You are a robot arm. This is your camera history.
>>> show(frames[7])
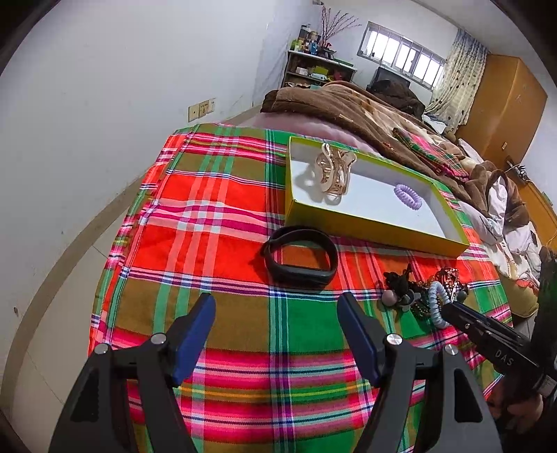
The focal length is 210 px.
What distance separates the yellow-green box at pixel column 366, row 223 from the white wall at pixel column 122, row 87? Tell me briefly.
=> Best guess: 89.2 centimetres.
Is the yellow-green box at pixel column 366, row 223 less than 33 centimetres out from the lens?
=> yes
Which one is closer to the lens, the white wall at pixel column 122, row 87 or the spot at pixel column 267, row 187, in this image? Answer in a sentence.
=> The nearer one is the spot at pixel column 267, row 187.
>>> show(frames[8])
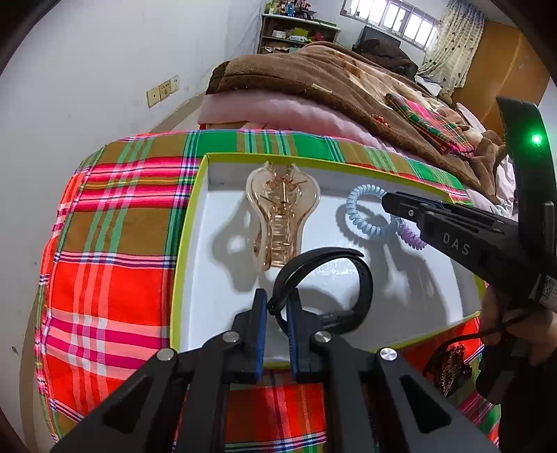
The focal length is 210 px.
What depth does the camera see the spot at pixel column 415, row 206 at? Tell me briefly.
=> Somewhere near 14.2 centimetres.
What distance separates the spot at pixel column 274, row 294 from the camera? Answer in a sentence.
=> Its depth is about 11.0 centimetres.
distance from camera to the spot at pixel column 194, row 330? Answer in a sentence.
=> It's 12.2 centimetres away.
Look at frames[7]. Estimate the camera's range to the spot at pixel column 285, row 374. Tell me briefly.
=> Roughly 12.6 centimetres.
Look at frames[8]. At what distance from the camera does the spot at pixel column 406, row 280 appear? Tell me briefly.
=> Roughly 16.5 centimetres from the viewpoint.
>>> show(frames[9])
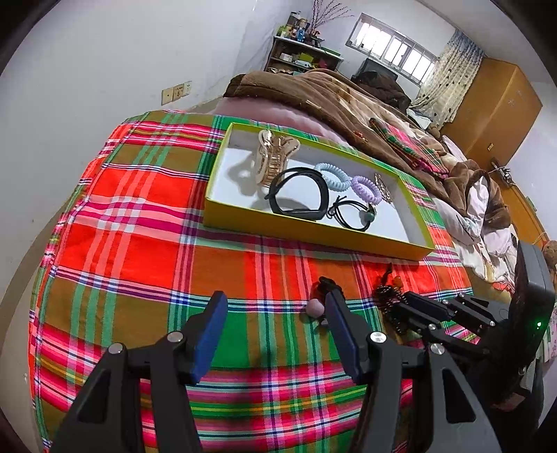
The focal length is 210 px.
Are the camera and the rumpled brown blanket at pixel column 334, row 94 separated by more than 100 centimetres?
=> no
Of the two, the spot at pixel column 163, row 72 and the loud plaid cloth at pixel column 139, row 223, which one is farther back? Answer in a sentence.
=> The spot at pixel column 163, row 72 is more distant.
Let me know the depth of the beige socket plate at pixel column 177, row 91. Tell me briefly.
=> Maybe 88.7 centimetres.
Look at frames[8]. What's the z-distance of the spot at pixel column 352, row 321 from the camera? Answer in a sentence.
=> I'd say 11.9 centimetres.
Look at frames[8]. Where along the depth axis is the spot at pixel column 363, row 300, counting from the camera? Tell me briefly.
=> 12.6 centimetres or so.
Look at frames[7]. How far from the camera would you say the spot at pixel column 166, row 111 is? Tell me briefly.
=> Approximately 78.1 centimetres.
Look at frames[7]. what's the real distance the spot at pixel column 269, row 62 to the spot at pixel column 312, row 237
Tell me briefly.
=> 195.7 centimetres or so.
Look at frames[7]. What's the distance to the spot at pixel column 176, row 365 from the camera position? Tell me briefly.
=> About 6.2 centimetres.
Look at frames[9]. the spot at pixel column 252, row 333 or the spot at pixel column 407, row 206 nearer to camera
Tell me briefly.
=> The spot at pixel column 252, row 333.
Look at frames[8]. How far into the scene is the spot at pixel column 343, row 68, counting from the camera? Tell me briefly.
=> About 51.8 centimetres from the camera.
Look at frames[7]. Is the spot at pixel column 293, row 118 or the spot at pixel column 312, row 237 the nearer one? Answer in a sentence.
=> The spot at pixel column 312, row 237 is closest.
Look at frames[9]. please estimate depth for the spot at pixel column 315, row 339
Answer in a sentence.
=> Its depth is about 15.5 centimetres.
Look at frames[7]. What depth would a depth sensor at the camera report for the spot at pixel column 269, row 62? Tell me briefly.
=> Depth: 140.0 centimetres.
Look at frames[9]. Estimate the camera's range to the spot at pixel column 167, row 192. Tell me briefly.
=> Approximately 19.0 centimetres.
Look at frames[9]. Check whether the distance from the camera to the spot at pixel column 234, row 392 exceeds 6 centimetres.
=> yes
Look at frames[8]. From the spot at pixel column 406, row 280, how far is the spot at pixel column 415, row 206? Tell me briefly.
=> Estimated: 6.7 centimetres.
